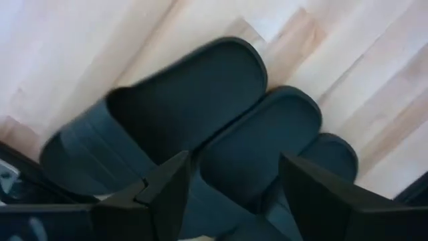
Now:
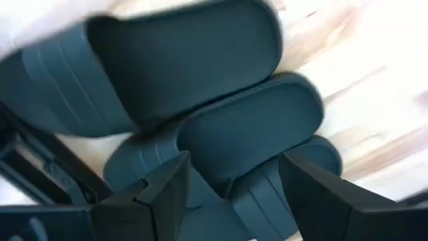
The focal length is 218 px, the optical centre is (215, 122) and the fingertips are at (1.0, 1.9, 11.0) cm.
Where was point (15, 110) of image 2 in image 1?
[66, 187]
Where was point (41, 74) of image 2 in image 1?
[79, 149]
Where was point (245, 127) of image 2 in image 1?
[256, 144]
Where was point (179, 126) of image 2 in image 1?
[199, 158]
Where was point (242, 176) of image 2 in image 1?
[267, 189]
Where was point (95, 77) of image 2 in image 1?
[122, 140]
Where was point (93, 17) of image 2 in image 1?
[110, 92]
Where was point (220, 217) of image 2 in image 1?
[258, 232]
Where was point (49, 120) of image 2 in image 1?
[90, 186]
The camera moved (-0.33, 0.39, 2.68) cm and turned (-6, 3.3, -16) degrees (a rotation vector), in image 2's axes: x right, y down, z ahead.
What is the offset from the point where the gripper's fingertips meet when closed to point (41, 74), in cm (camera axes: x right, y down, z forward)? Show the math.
Same point in image 1: (79, 149)
Lens distortion: small
Without the rotation = (79, 149) rotated by (6, -3.3, 16) degrees = (62, 85)
Shift in x = 62 - 41 = 21 px
Pixels from centre = 62 - 215 = -153 px
Depth = (focal length * move right - pixels from centre * move ahead) / shift = (218 * (-0.33) - (-153) * 2.68) / 21 = (-71.94 - (-410.04)) / 21 = 338.1 / 21 = 16.1 cm
Right of the camera ≈ -13.1 cm
Down from the camera ≈ -3.6 cm
Offset = (right, down, depth) - fingertips = (-13.1, -3.6, 16.1) - (1.0, 1.9, 11.0) = (-14.1, -5.5, 5.1) cm
Would closing now pinch that exact spot? no
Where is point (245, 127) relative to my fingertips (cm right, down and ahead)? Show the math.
Same point in image 1: (256, 144)
Lens distortion: small
Without the rotation = (256, 144) rotated by (6, -3.3, 16) degrees = (239, 130)
Shift in x = 239 - 245 = -6 px, too small to triangulate
Depth by eye ≈ 21.8 cm
Right of the camera = (x - centre x) * depth / focal length = (245 - 215) * 21.8 / 218 = 3.0 cm
Down from the camera = (y - centre y) * depth / focal length = (127 - 122) * 21.8 / 218 = 0.5 cm
Offset = (right, down, depth) - fingertips = (3.0, 0.5, 21.8) - (1.0, 1.9, 11.0) = (2.0, -1.4, 10.8) cm
Would closing now pinch that exact spot? no
